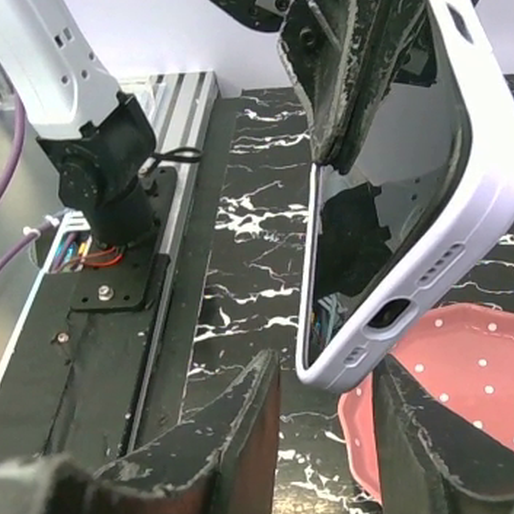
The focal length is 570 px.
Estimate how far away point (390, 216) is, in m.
0.12
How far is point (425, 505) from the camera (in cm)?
6.3
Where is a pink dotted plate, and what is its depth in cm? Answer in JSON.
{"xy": [489, 363], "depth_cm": 45.2}
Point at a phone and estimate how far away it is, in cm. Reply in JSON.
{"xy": [434, 188], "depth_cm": 9.8}
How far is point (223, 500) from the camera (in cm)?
7.2
